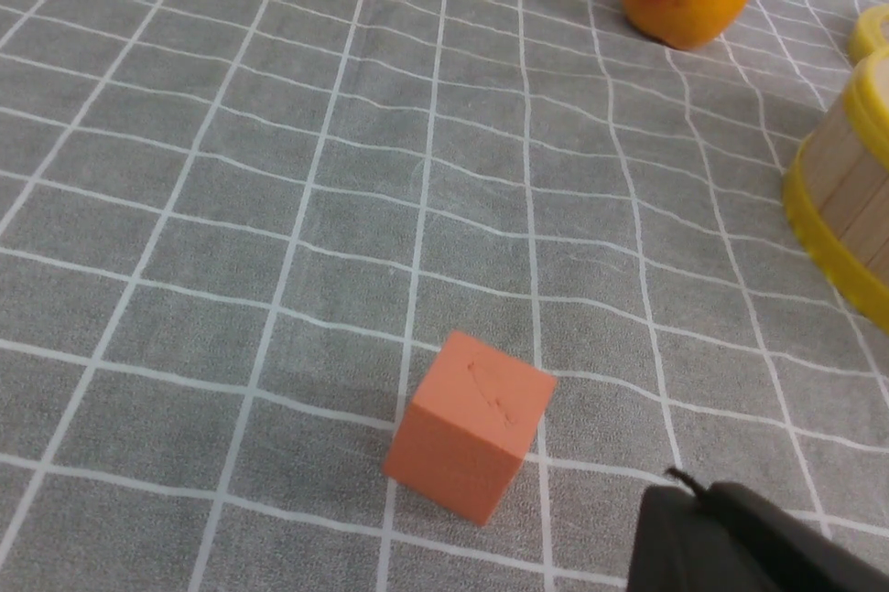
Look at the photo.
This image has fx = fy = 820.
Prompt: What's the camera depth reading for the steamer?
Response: It's about 35.9 cm away.

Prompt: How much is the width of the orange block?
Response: 3.4 cm, roughly.

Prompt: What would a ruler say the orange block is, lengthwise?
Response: 4.8 cm end to end.

